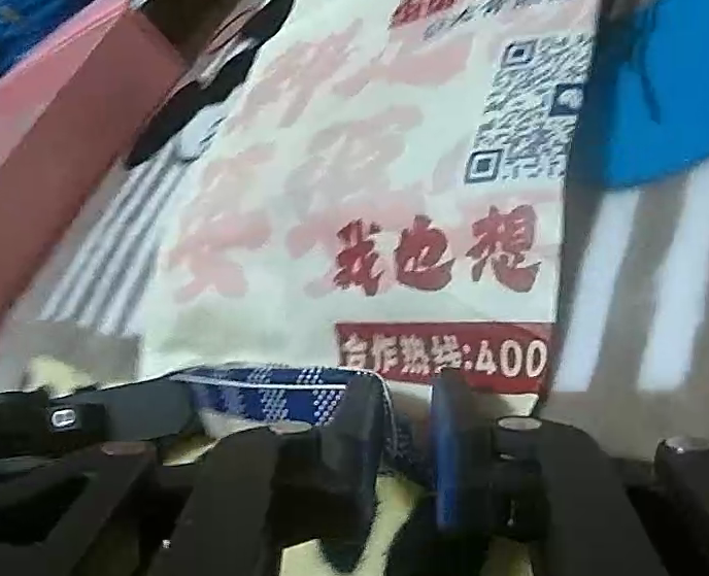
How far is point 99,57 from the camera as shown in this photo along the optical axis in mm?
423

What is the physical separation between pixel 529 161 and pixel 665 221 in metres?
0.04

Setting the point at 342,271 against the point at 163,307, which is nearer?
the point at 342,271

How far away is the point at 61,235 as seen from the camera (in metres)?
0.42

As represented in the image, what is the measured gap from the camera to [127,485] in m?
0.09

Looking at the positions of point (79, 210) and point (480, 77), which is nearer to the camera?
point (480, 77)

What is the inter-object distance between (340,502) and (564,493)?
33 mm

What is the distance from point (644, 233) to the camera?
0.510 ft

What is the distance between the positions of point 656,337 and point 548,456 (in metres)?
0.06

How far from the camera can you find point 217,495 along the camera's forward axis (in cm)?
8.4

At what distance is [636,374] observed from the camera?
0.451ft

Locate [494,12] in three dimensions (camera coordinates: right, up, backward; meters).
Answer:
(0.040, 0.080, -0.210)

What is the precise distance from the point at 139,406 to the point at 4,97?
59.7 cm

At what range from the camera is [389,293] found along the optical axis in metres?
0.19

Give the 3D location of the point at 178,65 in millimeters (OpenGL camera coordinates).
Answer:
(-113, 139, -464)

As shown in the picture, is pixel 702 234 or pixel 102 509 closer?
pixel 102 509

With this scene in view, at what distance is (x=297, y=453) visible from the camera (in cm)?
10.4

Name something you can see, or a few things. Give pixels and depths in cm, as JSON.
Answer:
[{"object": "QR code", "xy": [527, 107], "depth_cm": 18.3}, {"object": "shopping bag", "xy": [398, 167], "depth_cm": 20.4}]
